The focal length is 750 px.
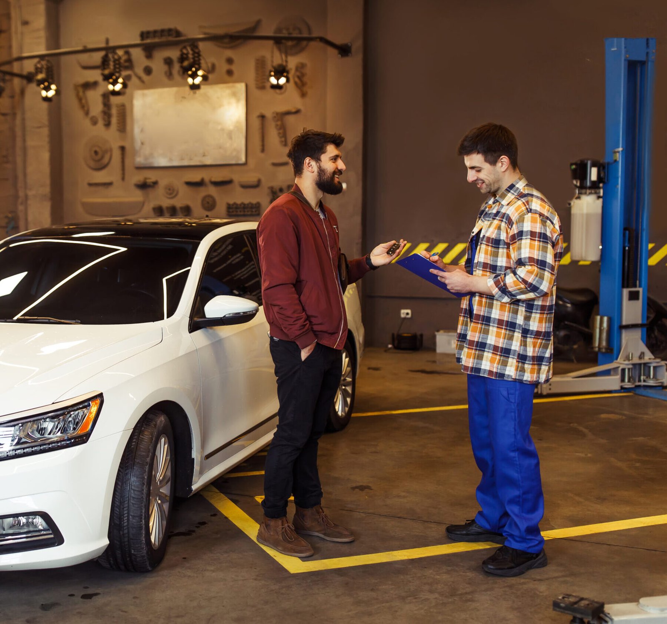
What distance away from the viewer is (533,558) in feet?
10.0

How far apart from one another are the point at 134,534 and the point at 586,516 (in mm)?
2172

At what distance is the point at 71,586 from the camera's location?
2889 millimetres

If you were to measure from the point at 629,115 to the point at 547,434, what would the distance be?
3197 millimetres

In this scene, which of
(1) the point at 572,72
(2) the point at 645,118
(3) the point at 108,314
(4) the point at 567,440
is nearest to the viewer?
(3) the point at 108,314

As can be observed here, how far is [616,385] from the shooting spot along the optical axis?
666cm

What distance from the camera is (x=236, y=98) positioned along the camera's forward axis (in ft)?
32.3

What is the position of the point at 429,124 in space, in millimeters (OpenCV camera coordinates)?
(1160, -2277, 9078)

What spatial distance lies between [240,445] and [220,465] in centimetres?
20

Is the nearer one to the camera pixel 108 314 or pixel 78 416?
pixel 78 416

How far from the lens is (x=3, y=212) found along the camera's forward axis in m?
10.9

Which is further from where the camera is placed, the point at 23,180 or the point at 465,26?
the point at 23,180

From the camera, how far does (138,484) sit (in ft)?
9.16

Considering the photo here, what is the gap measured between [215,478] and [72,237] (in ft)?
4.82

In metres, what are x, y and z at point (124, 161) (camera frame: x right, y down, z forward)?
(-2.92, -2.11, 10.47)

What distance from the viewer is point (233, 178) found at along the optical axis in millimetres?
9984

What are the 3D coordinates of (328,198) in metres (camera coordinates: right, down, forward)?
(-0.07, -1.45, 9.55)

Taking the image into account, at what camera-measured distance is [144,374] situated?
287 centimetres

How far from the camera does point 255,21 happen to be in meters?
9.77

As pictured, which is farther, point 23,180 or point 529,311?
point 23,180

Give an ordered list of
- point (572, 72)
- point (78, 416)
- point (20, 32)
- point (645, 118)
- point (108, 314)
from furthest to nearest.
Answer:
point (20, 32) > point (572, 72) > point (645, 118) > point (108, 314) > point (78, 416)

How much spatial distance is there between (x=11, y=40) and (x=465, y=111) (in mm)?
6647

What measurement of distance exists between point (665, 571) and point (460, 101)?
687 cm
